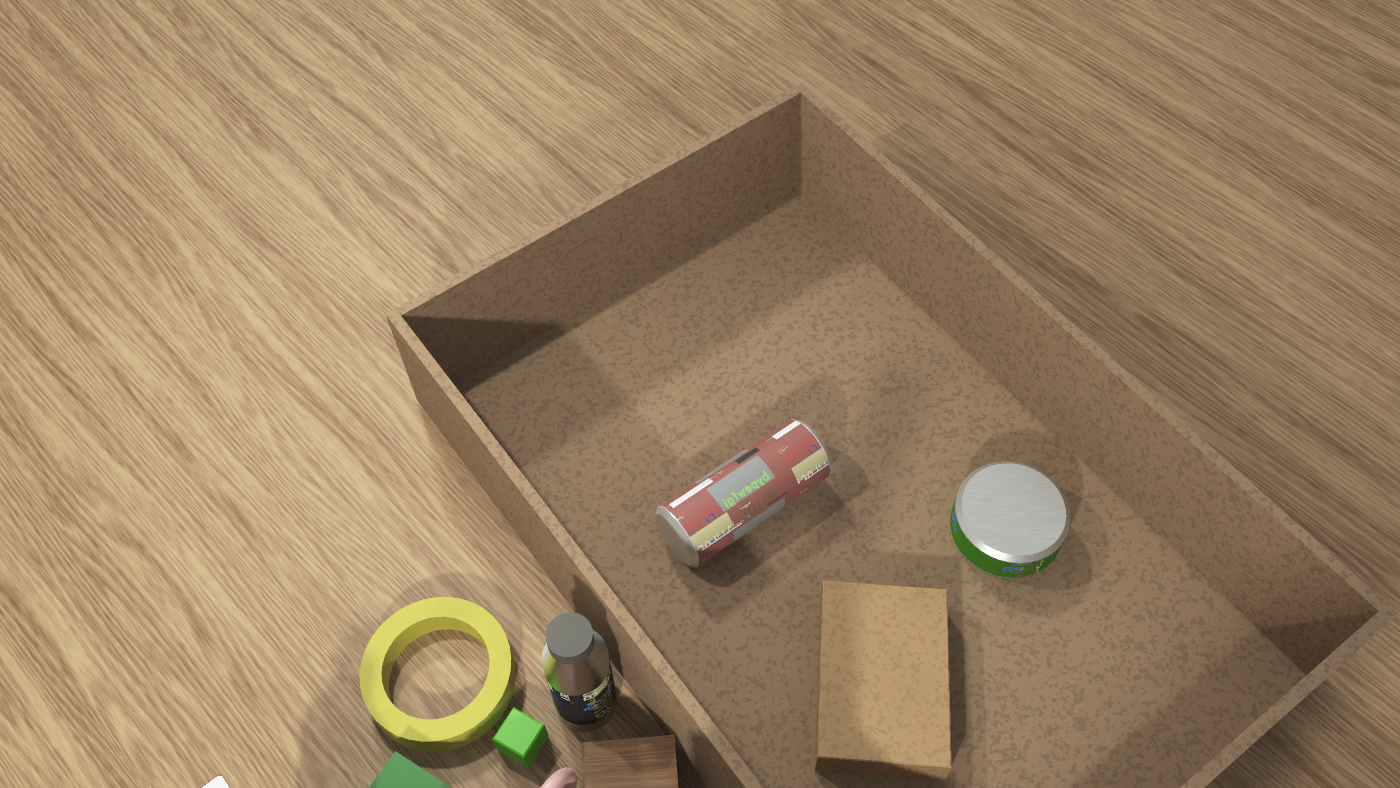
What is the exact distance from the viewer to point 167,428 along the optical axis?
1035 mm

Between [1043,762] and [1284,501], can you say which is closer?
[1043,762]

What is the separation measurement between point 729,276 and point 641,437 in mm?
178

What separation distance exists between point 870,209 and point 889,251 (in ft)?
0.131

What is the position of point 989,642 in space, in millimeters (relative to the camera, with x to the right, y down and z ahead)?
(211, 181, 925)

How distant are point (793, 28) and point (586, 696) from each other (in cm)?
74.1

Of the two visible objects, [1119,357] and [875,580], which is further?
[1119,357]

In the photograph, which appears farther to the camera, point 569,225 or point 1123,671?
point 569,225

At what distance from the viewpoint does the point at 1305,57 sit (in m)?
1.252

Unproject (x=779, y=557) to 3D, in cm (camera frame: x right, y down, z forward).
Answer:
(6.0, 12.4, 96.4)

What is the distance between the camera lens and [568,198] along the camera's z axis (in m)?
1.164

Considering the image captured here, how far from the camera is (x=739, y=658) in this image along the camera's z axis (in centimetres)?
92.1

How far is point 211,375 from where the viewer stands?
3.487ft

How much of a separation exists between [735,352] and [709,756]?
0.375 metres

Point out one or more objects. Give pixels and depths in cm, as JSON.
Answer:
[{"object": "can", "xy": [1009, 519], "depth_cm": 94.0}, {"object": "box", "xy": [883, 681], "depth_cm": 87.8}]

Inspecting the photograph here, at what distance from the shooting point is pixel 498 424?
1030 mm

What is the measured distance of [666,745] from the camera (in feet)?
2.787

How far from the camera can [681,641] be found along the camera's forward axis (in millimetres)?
928
